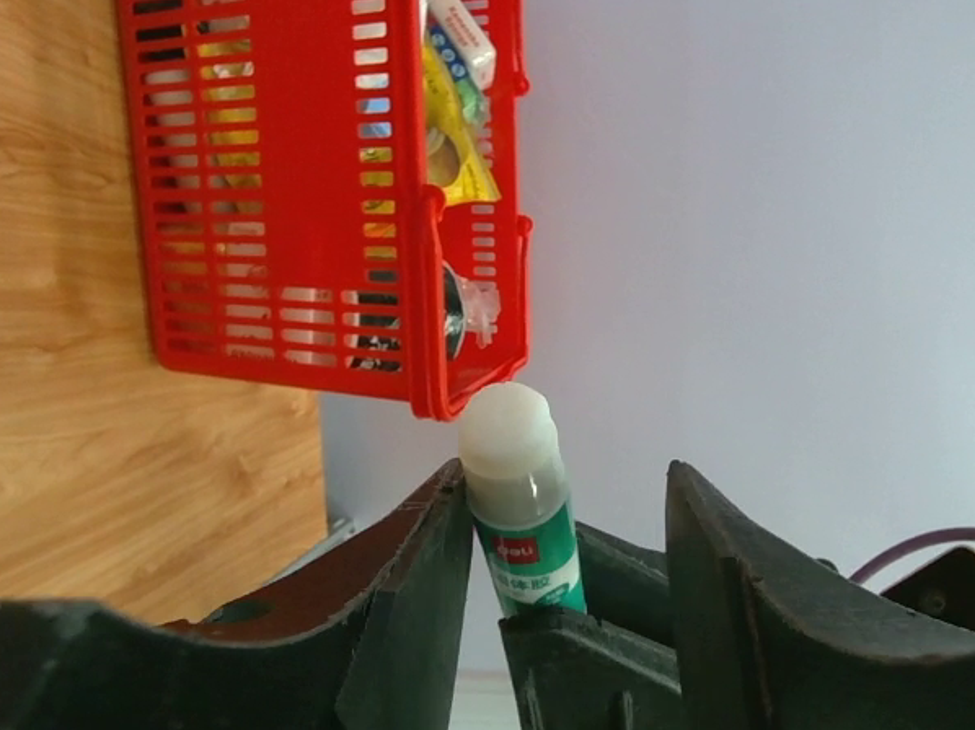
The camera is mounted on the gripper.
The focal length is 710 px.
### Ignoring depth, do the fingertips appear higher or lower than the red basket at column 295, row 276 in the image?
Lower.

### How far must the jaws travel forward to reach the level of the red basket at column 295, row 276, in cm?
Approx. 28.9 cm.

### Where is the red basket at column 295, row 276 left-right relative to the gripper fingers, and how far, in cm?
Left: 19.7 cm.

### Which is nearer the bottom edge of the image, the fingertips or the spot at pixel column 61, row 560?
The spot at pixel column 61, row 560.

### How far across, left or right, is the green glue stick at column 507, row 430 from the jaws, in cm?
Left: 1.0 cm.

